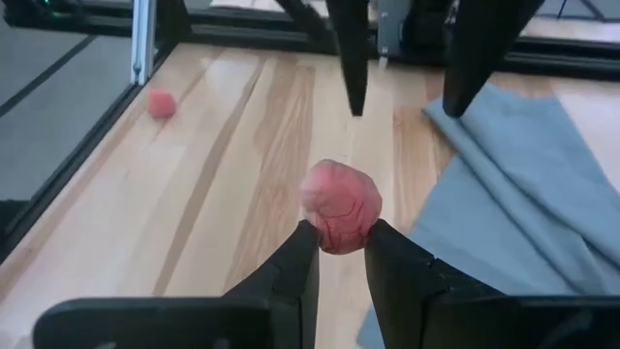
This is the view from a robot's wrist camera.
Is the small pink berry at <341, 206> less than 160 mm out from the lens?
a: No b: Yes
b
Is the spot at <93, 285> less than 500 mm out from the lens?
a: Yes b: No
a
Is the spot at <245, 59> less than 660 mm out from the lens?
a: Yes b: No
a
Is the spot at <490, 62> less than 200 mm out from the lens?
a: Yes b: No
a
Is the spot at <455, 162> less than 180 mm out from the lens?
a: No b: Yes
a
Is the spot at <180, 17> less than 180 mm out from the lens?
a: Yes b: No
b
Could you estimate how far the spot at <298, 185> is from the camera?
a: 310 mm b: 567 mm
a
